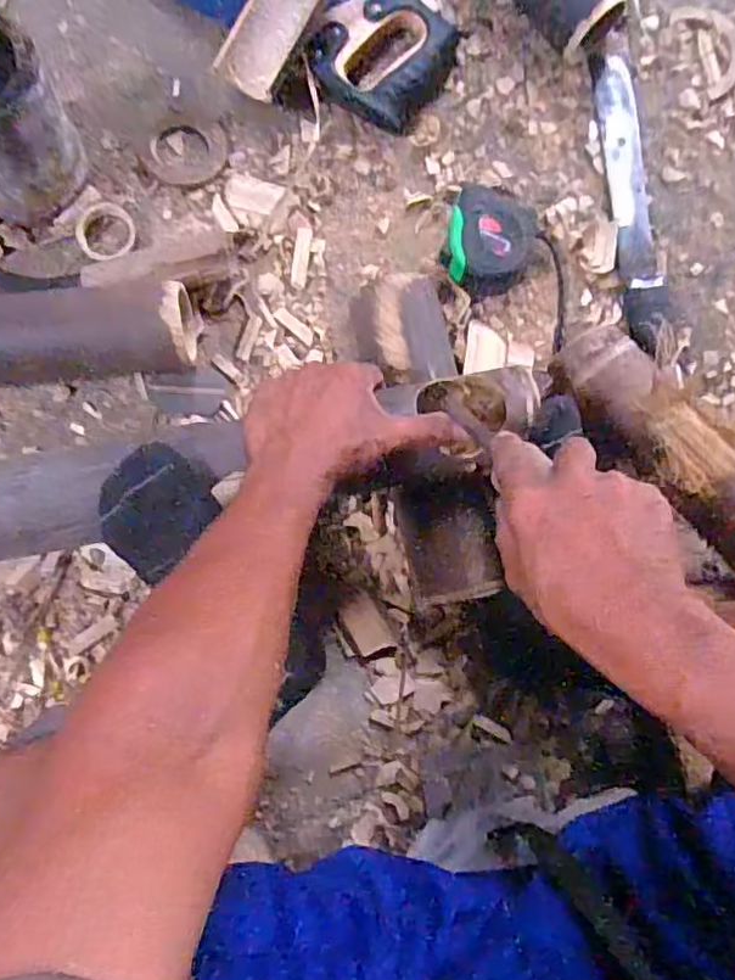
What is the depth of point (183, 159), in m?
0.630
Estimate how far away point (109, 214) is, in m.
0.611
